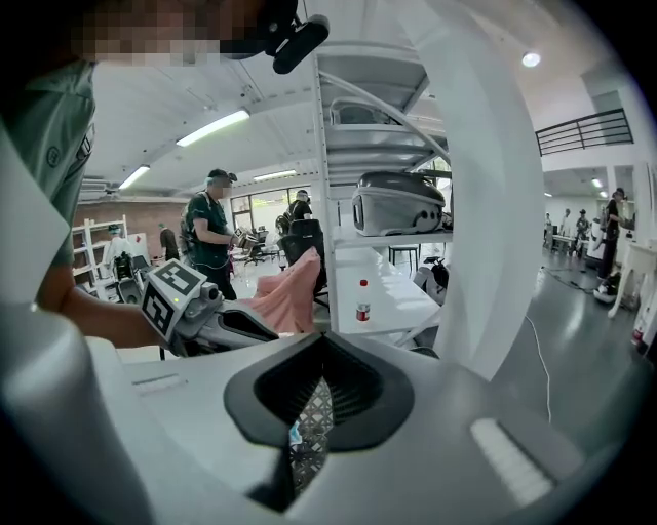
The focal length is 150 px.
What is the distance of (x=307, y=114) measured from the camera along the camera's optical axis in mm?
1959

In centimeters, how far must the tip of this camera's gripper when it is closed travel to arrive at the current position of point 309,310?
117.0

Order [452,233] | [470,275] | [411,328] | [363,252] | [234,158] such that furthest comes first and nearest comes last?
1. [234,158]
2. [363,252]
3. [411,328]
4. [452,233]
5. [470,275]

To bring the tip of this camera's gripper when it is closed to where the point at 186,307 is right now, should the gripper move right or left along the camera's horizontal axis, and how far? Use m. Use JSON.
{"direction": "left", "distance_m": 0.174}

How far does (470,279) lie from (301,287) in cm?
96.7

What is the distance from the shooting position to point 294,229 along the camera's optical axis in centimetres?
156.3

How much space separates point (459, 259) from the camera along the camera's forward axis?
0.425 metres

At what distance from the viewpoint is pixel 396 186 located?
0.512m

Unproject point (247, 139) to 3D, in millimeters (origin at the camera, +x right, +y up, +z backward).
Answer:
(-1523, 2294, -2382)

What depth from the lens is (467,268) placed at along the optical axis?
15.24 inches

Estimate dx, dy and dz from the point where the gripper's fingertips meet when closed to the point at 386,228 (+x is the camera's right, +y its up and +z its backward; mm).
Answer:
(229, 164, -441)

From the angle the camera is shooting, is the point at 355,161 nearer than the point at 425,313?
No

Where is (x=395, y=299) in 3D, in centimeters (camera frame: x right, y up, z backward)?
(41.0, -24.9, -85.8)

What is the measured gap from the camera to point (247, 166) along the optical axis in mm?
3533

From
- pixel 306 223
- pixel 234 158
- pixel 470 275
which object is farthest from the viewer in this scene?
pixel 234 158

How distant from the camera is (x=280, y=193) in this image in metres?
4.578

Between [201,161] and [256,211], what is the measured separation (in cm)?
225.9

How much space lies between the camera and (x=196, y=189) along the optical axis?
3.887 meters

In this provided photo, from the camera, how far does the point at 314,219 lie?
1586 millimetres

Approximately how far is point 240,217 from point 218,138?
9.665 ft

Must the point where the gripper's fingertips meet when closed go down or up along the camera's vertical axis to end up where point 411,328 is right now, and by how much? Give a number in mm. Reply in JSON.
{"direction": "down", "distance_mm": 270}

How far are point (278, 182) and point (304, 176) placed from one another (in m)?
0.827

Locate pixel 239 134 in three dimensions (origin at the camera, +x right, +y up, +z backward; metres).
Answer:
(-1.585, 2.256, -2.165)

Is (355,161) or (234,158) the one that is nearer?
(355,161)

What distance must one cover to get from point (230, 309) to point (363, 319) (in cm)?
59.2

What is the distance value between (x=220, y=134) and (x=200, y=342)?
3417 mm

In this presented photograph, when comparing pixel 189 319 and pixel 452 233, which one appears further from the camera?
pixel 452 233
